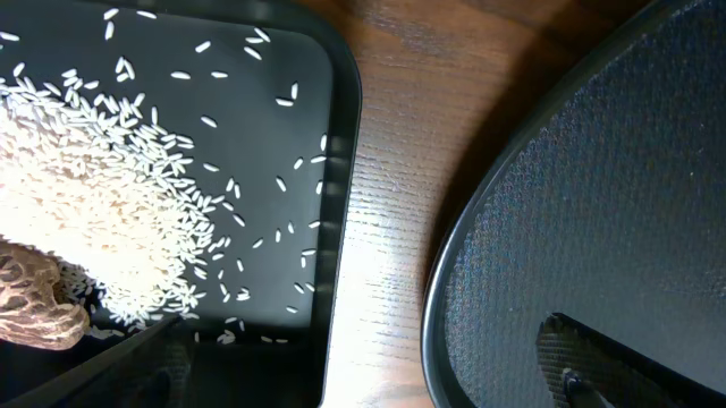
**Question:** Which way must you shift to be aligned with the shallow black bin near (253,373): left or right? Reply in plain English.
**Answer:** The shallow black bin near (253,373)? left.

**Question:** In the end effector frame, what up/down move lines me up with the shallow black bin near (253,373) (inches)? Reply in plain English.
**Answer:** About 3.8 inches down.

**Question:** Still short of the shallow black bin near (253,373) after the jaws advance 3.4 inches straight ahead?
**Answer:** No

